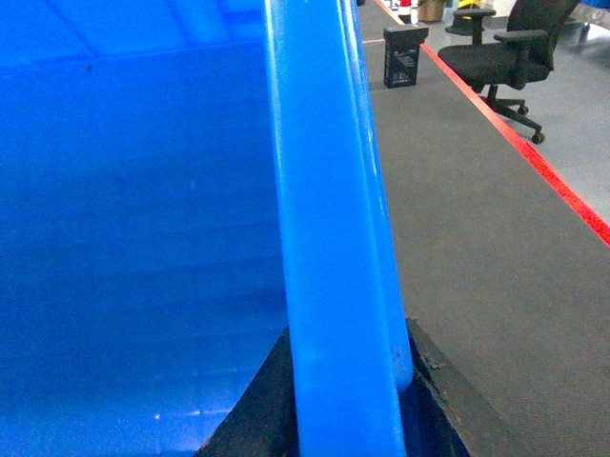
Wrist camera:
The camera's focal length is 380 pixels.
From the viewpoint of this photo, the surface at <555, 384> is 39.3cm away.
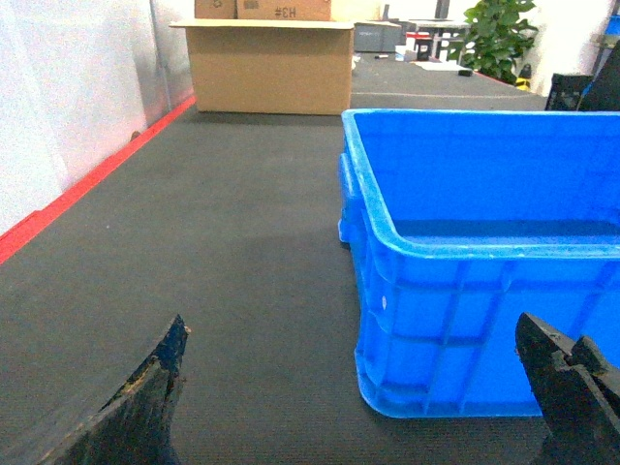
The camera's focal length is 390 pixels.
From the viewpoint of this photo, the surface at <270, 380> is 35.9cm away.
